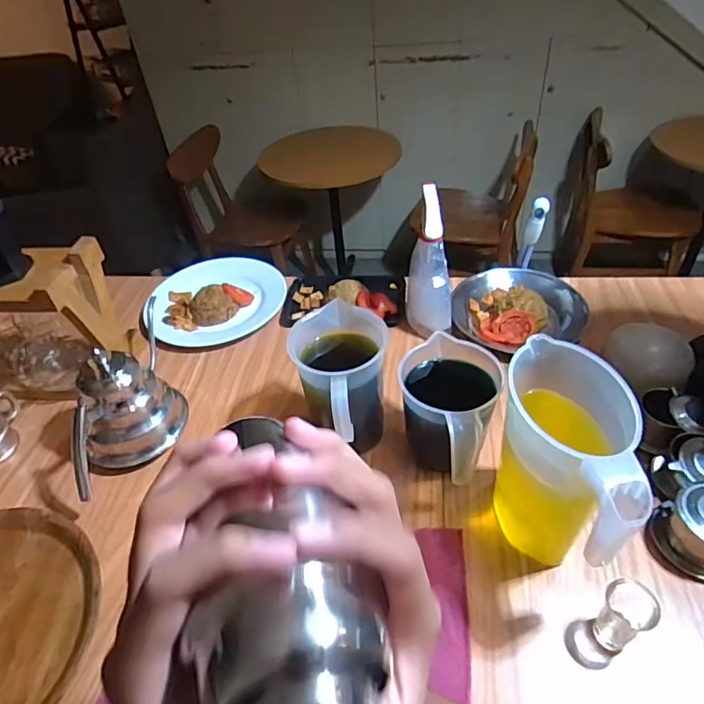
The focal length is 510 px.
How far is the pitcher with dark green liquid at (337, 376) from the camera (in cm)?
64.4
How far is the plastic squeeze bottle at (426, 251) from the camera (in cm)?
78.6
